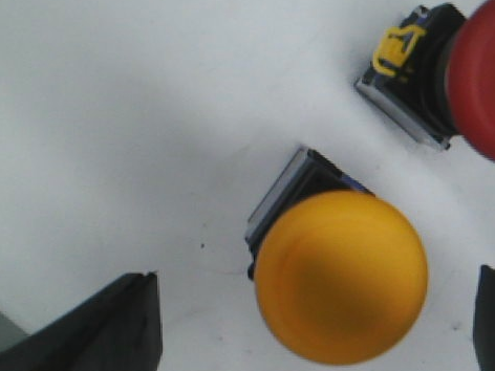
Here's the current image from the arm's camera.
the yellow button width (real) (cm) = 3.8
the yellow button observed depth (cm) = 11.0
